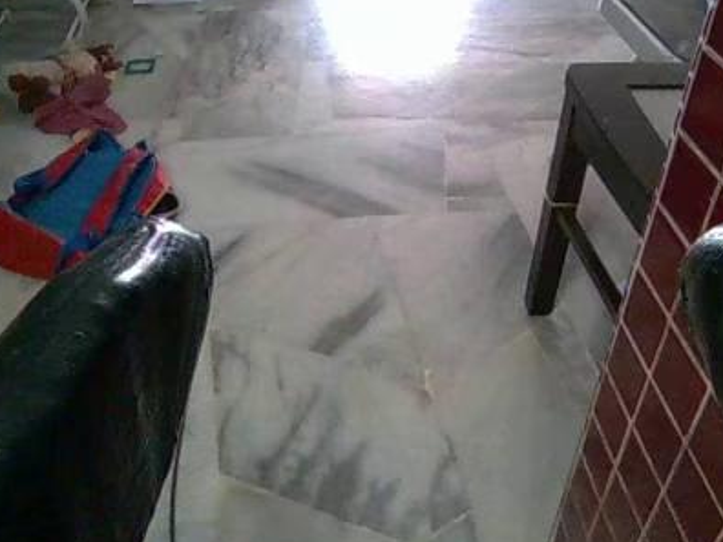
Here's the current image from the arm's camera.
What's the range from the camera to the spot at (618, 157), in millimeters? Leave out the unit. 793
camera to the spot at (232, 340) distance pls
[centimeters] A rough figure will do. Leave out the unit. 112
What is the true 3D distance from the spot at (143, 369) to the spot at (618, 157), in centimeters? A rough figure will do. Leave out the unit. 79
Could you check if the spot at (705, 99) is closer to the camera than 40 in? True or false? true
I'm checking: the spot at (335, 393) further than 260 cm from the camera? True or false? false
